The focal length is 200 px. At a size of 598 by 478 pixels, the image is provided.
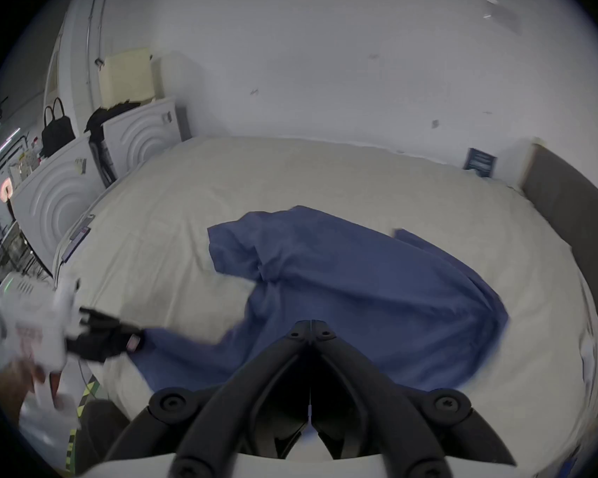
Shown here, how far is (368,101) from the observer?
0.630 m

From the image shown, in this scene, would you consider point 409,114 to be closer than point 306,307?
No

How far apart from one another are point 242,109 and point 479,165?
1.147 metres

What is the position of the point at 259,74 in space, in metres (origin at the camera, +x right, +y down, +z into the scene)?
(-0.203, -0.778, 0.729)

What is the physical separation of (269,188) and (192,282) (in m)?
0.286

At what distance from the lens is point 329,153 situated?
0.637 metres

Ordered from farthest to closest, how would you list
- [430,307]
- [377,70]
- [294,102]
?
[294,102] > [377,70] > [430,307]

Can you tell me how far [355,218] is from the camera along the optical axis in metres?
0.383

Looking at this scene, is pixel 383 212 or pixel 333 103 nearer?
pixel 383 212

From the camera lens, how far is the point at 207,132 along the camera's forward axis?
106.4 cm

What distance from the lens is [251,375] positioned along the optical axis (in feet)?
0.201

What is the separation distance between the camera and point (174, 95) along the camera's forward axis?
931 mm

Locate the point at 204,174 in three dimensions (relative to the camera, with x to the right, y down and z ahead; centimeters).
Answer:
(-31.1, -20.8, 58.5)

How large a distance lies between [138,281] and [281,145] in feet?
2.170

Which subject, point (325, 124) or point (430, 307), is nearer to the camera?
point (430, 307)

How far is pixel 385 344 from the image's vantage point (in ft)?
0.711

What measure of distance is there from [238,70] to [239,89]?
0.356 ft

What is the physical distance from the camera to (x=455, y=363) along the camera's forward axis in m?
0.178

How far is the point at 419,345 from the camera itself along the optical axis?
0.676ft

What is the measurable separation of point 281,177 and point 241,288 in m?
0.334

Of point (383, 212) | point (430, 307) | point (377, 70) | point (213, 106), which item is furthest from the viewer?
point (213, 106)

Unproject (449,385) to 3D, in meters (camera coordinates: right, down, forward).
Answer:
(0.191, 0.192, 0.160)

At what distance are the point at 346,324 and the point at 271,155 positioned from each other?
59.2 cm
